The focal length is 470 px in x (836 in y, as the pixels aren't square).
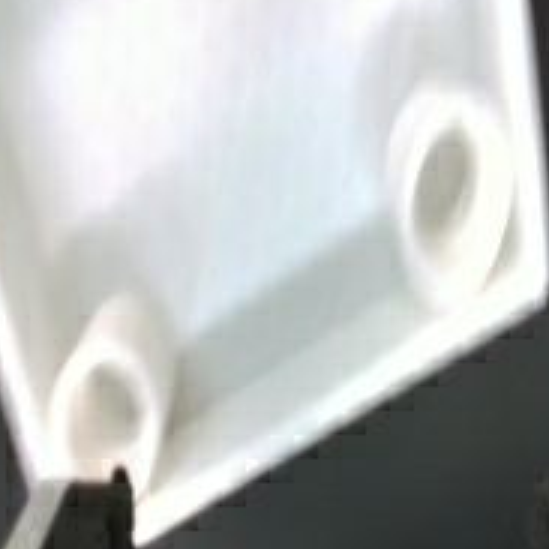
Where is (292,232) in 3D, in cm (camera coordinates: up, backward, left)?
(0.8, -16.8, -0.6)

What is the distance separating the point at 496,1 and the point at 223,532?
0.484 feet

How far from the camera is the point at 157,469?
0.165m

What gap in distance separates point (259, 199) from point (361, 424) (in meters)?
0.064

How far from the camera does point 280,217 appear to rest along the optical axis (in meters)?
0.167

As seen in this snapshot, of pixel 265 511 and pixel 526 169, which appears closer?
pixel 526 169

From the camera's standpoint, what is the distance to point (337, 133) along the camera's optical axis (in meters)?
0.162

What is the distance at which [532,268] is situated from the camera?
16.2 centimetres

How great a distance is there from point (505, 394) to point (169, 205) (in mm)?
133

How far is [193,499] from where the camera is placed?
15.3 cm

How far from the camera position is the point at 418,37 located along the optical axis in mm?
156

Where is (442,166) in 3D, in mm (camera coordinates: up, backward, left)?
(21, -163, -59)

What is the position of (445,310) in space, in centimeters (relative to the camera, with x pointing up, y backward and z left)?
(-0.7, -16.1, -5.9)

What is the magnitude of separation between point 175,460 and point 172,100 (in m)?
0.068

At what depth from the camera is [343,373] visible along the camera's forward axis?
0.154 meters

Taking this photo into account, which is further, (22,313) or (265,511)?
(265,511)

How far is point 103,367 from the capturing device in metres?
0.174

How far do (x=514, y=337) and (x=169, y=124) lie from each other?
13.4cm

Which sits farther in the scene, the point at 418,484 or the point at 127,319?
the point at 418,484

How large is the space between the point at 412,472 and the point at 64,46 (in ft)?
0.500

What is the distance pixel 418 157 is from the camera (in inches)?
5.77
